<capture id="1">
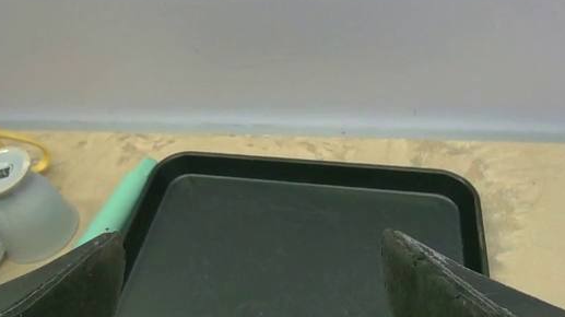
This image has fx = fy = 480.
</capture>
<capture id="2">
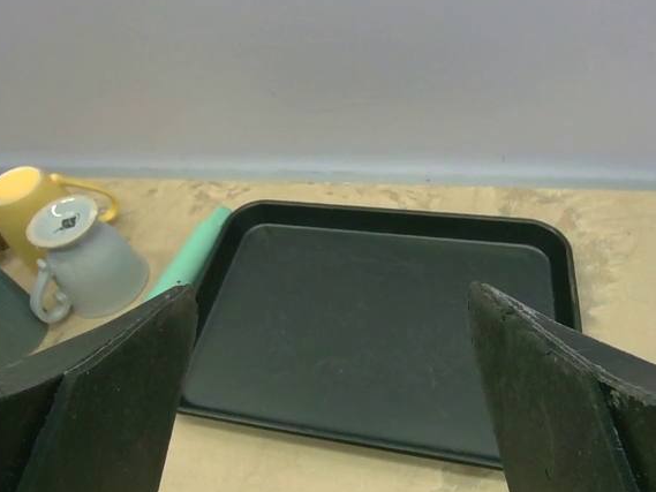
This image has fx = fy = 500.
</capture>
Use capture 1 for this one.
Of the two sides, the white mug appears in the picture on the left.
